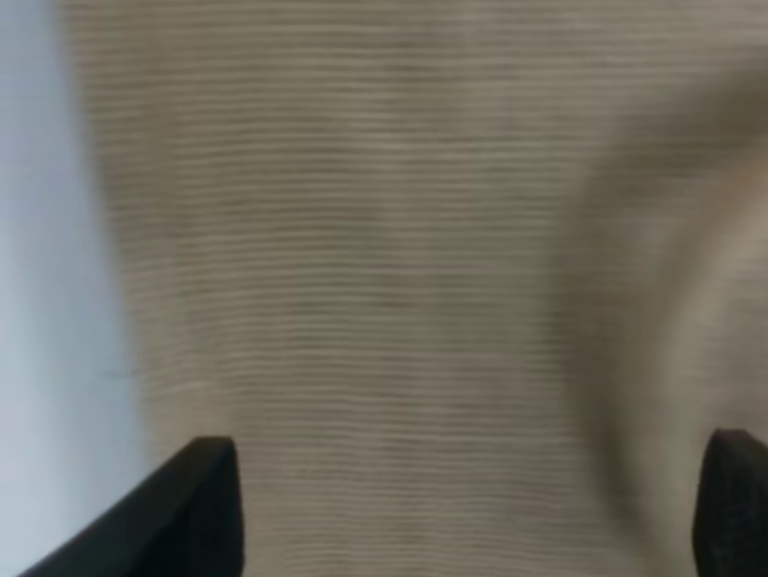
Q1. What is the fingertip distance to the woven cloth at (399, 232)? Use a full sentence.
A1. The distance from the fingertips to the woven cloth at (399, 232) is 2.3 inches.

